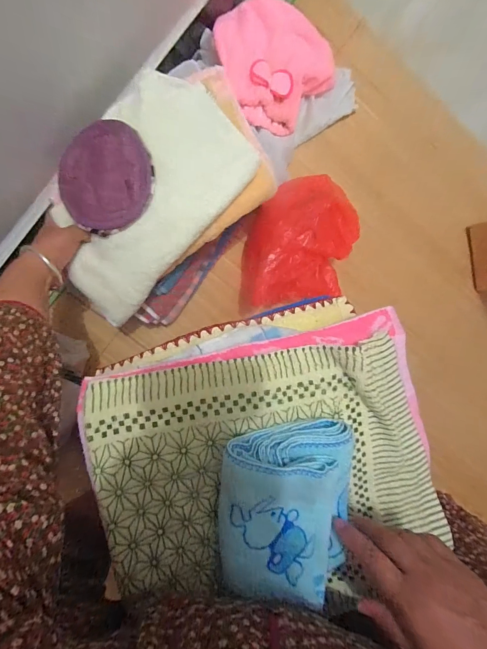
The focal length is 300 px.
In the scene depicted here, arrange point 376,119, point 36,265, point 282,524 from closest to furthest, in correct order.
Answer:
point 282,524 < point 36,265 < point 376,119

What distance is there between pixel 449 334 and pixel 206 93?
71.5cm

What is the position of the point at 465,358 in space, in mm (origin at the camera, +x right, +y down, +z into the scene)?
(535, 81, 723)

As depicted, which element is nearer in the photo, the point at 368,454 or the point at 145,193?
the point at 368,454

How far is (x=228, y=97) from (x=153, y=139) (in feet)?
0.477

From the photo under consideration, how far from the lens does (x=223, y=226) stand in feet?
1.425

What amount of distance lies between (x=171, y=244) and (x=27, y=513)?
320mm

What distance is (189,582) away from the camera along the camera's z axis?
31.4 cm

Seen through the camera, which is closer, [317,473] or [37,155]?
[317,473]

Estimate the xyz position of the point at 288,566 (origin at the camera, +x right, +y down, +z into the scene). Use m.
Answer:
(0.044, 0.238, 0.295)

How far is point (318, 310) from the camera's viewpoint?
38.4cm

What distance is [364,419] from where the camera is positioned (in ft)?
1.091

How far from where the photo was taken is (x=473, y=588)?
0.768 ft

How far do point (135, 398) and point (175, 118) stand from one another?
355 millimetres

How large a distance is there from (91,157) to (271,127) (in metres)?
0.341

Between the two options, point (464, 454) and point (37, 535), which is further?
point (464, 454)

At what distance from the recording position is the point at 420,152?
2.106 feet

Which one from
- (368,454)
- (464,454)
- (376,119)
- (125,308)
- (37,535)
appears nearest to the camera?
(37,535)

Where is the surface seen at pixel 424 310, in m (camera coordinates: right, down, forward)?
(0.434, -0.035, 0.719)

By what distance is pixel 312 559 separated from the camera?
29.5 centimetres

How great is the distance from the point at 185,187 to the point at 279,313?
0.209 metres

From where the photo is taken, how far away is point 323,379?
0.317 metres

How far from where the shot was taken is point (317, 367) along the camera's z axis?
31.5cm
